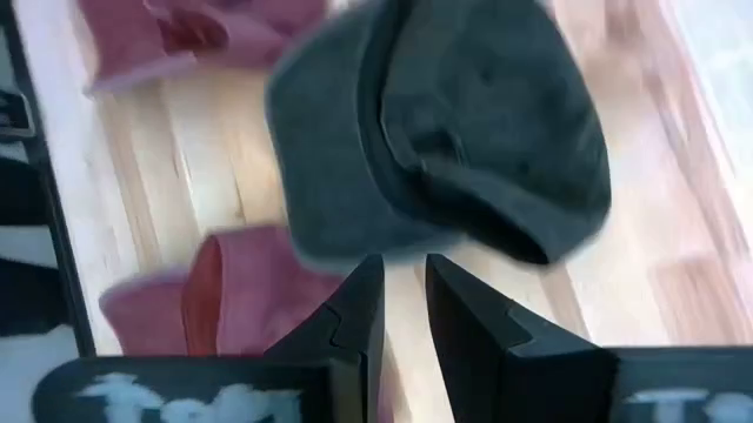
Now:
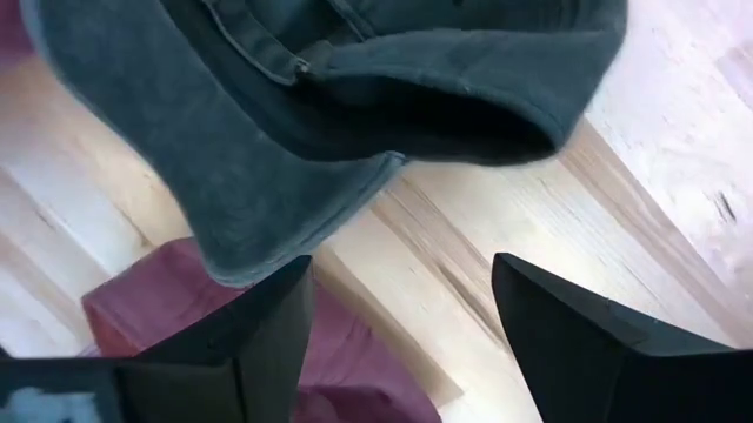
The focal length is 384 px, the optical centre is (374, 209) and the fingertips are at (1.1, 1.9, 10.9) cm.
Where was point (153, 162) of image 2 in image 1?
[283, 169]
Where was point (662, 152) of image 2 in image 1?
[602, 306]
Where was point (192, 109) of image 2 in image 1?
[336, 153]
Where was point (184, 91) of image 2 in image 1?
[337, 139]
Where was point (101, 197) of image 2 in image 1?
[228, 173]
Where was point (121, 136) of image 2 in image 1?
[274, 147]
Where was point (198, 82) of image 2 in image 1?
[349, 139]
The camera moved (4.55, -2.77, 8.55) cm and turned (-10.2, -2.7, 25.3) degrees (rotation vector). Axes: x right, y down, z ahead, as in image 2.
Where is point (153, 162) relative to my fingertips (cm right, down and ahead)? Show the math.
Same point in image 1: (283, 169)
Lens distortion: small
Without the rotation = (283, 169) rotated by (10.2, 2.7, -25.3) degrees = (276, 141)
Parallax in x = 276 - 153 = 123 px
Pixels from centre = 276 - 374 = -98 px
Depth = (focal length * move right - pixels from centre * move ahead) / parallax = (384 * 4.55 - (-98) * 8.55) / 123 = (1747.2 - (-837.9)) / 123 = 2585.1 / 123 = 21.0 cm
Right of the camera ≈ -12.2 cm
Down from the camera ≈ -2.6 cm
Offset = (right, down, depth) - fingertips = (-12.2, -2.6, 21.0) - (1.1, 1.9, 10.9) = (-13.3, -4.5, 10.1) cm
Would closing now pinch that exact spot? no
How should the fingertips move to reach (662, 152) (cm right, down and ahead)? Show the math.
Same point in image 1: (602, 306)
Lens distortion: small
Without the rotation = (602, 306) rotated by (10.2, 2.7, -25.3) degrees = (631, 127)
Parallax in x = 631 - 662 = -31 px
Pixels from centre = 631 - 374 = 257 px
Depth = (focal length * move right - pixels from centre * move ahead) / parallax = (384 * 4.55 - 257 * 8.55) / (-31) = (1747.2 - 2197.35) / (-31) = -450.15 / (-31) = 14.5 cm
Right of the camera ≈ 11.1 cm
Down from the camera ≈ -2.2 cm
Offset = (right, down, depth) - fingertips = (11.1, -2.2, 14.5) - (1.1, 1.9, 10.9) = (10.0, -4.1, 3.6) cm
Would closing now pinch that exact spot? no
